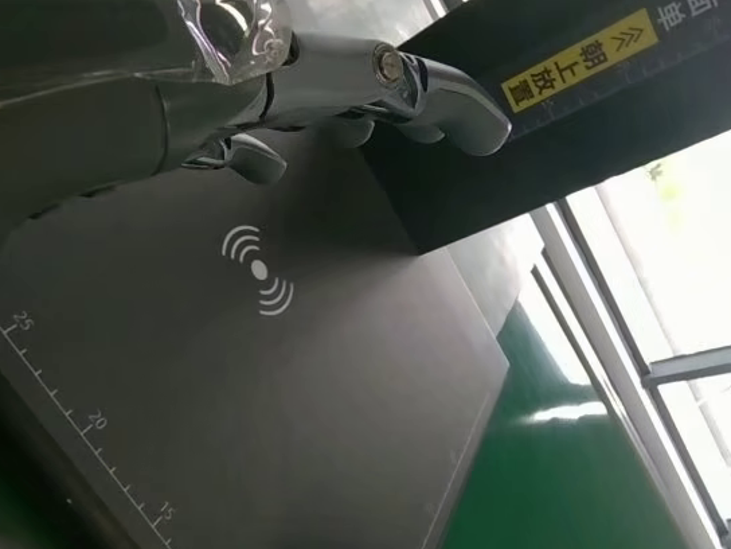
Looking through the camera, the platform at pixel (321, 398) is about 12.9 inches away.
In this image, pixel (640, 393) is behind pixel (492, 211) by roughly 101.5 inches.
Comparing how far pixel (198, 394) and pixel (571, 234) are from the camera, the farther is pixel (571, 234).
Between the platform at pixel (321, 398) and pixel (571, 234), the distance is 108.8 inches.
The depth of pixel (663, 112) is 13.2 inches.
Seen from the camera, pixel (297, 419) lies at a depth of 12.1 inches.
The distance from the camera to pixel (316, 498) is 11.8 inches.
